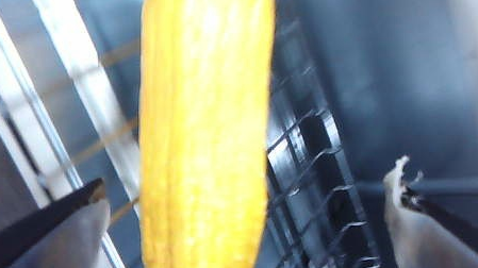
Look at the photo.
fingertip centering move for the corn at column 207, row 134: left 1.4 centimetres; up 0.6 centimetres
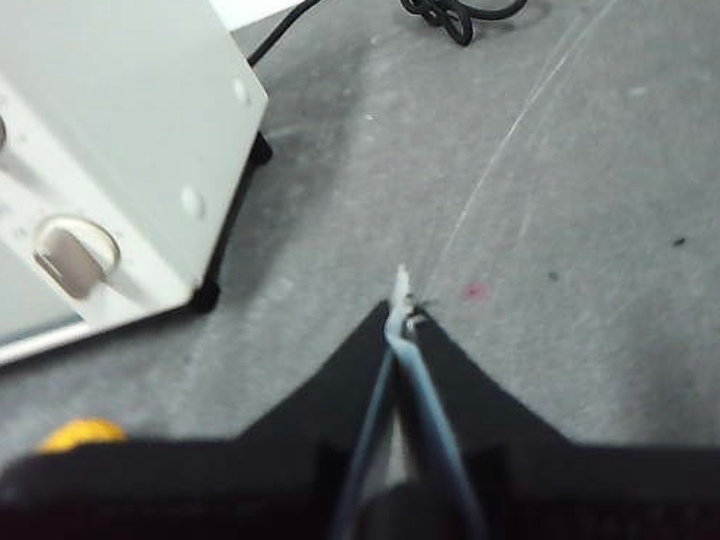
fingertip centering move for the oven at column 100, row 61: left 13.9 centimetres; up 1.7 centimetres
